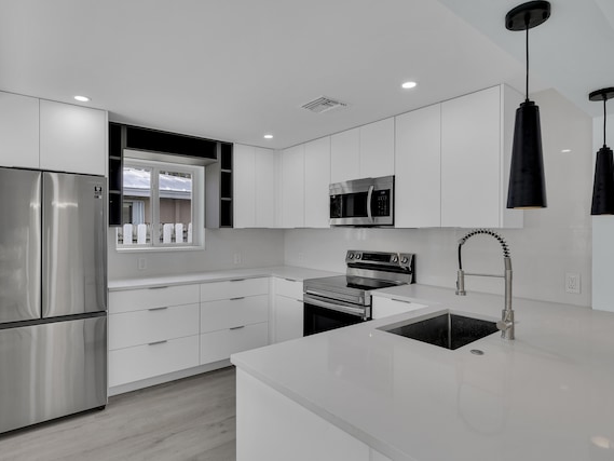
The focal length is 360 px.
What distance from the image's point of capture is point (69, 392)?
8.45 ft

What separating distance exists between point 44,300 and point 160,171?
1.71 m

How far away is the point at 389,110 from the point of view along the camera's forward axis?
2760 mm

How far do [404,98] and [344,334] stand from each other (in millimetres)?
1742

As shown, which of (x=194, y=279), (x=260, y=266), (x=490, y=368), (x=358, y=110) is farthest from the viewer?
(x=260, y=266)

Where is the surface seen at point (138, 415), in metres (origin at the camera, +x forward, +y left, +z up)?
(2.67, 1.28, -1.40)

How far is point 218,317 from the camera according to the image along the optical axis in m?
3.43

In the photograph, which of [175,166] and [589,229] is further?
[175,166]

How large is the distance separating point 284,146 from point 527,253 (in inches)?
101

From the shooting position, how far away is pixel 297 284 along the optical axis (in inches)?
137

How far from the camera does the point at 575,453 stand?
0.75 meters

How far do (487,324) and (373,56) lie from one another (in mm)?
1553

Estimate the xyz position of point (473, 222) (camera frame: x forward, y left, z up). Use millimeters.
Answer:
(2394, -1104, 50)

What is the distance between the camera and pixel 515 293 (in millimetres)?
2535

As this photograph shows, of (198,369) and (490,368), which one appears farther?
(198,369)

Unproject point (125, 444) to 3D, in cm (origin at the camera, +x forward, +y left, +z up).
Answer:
(231, 119, -140)

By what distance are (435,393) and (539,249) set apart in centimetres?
190

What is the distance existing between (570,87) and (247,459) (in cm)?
199

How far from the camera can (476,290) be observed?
2.74m

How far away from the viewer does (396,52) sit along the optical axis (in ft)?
6.06

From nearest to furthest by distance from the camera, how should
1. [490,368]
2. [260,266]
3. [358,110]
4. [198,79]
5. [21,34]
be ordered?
1. [490,368]
2. [21,34]
3. [198,79]
4. [358,110]
5. [260,266]

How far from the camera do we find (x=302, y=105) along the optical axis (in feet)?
8.69

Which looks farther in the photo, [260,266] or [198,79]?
[260,266]
